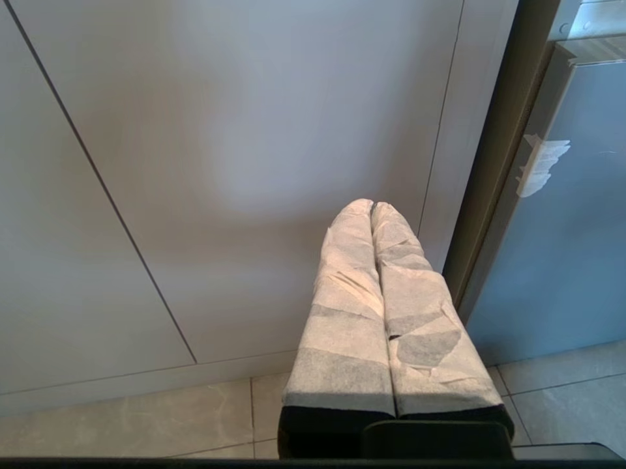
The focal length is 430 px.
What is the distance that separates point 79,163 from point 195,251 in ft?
0.696

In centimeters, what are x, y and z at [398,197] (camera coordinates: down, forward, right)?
(-5.9, 66.8, 13.3)

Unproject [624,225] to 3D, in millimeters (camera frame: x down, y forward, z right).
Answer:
(-16, 676, 511)

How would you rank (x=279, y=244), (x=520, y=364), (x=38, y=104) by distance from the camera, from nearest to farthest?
(x=38, y=104)
(x=279, y=244)
(x=520, y=364)

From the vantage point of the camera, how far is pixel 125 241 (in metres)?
0.636

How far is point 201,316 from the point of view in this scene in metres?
0.810

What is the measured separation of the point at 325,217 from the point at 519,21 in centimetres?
37.1

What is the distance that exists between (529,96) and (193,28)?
0.407 m

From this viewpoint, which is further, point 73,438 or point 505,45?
point 73,438

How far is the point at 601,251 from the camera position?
721 millimetres

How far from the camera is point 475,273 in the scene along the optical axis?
76.4cm

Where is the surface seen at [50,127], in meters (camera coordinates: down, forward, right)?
(-0.119, 0.487, -0.291)

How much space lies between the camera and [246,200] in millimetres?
620

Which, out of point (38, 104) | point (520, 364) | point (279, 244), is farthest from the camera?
point (520, 364)

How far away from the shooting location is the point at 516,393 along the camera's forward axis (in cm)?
98.5

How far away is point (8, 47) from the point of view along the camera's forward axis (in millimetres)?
421

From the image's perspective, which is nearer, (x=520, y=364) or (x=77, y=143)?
(x=77, y=143)

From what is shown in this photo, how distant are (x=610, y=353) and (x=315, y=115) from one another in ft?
3.301

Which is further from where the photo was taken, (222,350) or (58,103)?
(222,350)

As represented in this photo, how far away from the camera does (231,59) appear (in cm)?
46.8

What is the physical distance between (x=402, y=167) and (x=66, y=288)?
556 millimetres

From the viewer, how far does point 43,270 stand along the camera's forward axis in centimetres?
65.1

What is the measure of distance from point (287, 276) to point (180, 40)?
43.3 centimetres
